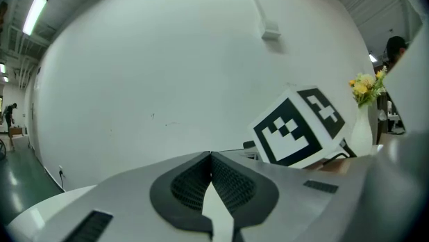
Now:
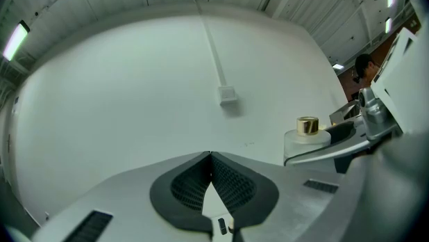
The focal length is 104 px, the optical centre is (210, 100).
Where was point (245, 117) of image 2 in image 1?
[289, 56]
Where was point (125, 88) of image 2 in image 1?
[161, 18]
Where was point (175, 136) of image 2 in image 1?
[215, 61]
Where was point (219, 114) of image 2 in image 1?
[263, 46]
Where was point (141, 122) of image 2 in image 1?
[176, 45]
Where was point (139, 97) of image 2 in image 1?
[175, 23]
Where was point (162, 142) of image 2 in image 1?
[198, 66]
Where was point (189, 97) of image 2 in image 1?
[232, 26]
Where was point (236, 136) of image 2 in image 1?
[279, 73]
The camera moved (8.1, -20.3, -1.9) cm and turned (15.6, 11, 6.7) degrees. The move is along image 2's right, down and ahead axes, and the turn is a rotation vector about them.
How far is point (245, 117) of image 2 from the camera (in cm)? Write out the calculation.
In image 1: (289, 56)
Lens distortion: too large to triangulate
Depth: about 52.7 cm
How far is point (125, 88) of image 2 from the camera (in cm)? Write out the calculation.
In image 1: (161, 18)
Lens distortion: too large to triangulate
Depth: about 48.7 cm
